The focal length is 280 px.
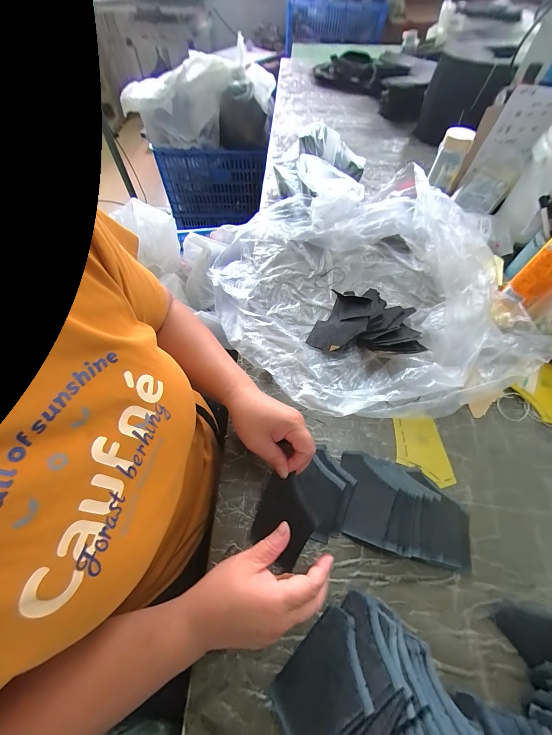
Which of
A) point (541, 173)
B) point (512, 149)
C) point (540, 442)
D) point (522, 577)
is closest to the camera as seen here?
point (522, 577)

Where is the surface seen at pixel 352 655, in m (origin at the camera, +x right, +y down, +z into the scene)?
(0.077, 0.291, 0.286)

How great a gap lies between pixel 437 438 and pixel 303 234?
0.431 meters

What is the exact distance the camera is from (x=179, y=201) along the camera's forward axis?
4.571ft

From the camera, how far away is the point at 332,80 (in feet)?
3.567

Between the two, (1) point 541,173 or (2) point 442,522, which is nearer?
(2) point 442,522

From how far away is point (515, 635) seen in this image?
0.997ft

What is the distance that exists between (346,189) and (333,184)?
0.024 meters

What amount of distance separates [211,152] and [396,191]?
1.039 m

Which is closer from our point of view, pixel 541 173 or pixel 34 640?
pixel 34 640

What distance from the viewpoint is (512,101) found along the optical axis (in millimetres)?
548

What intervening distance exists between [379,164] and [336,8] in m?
1.371

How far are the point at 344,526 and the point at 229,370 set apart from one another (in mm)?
247

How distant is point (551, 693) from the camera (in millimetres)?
276

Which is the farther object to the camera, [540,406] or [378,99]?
[378,99]

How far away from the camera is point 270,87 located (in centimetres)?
104.0

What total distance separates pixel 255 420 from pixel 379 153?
38.63 inches

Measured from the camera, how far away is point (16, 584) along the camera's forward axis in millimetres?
172

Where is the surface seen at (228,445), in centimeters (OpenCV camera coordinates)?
(-6.8, 11.3, 41.0)

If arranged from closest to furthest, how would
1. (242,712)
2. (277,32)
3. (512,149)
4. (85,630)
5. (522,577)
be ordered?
(85,630), (242,712), (522,577), (512,149), (277,32)

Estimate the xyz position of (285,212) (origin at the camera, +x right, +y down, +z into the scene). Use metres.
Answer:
(0.019, -0.316, 0.578)

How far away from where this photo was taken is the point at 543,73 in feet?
2.033

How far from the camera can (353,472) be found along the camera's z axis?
390 mm
